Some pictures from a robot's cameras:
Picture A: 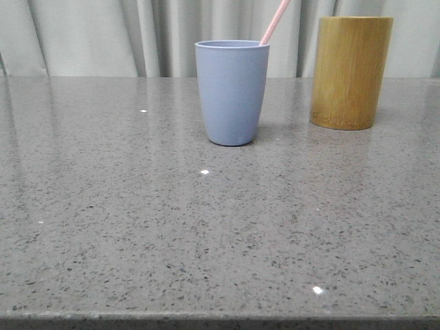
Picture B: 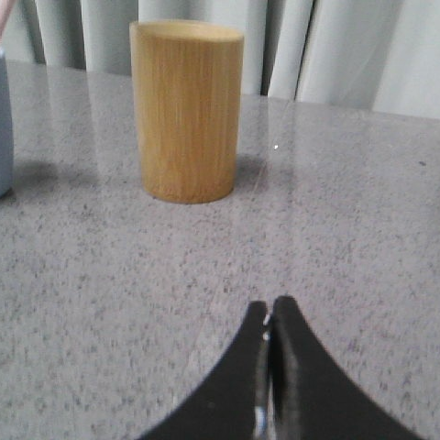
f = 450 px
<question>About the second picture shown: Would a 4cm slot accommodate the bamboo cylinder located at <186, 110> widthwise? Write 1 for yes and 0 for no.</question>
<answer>0</answer>
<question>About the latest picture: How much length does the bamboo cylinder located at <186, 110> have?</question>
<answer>14.6cm</answer>
